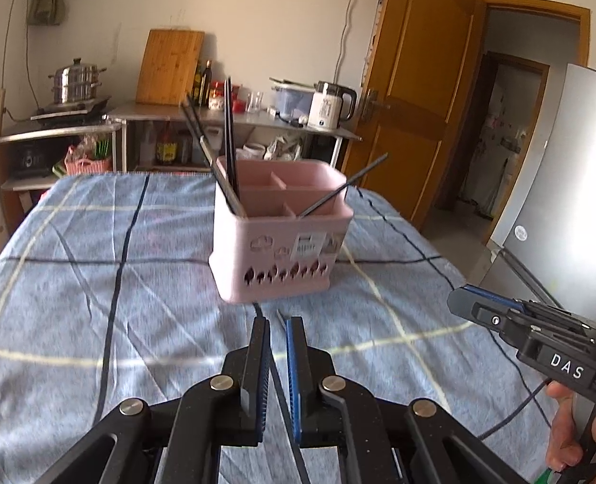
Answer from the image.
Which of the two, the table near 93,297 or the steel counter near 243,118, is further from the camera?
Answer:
steel counter
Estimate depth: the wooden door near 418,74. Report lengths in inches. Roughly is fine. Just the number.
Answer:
54
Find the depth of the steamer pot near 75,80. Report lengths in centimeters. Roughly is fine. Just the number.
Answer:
89
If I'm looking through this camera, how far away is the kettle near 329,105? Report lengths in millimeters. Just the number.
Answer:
1249
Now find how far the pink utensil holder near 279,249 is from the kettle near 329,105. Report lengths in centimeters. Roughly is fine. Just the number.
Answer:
115
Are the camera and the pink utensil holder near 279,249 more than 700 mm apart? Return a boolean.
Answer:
False
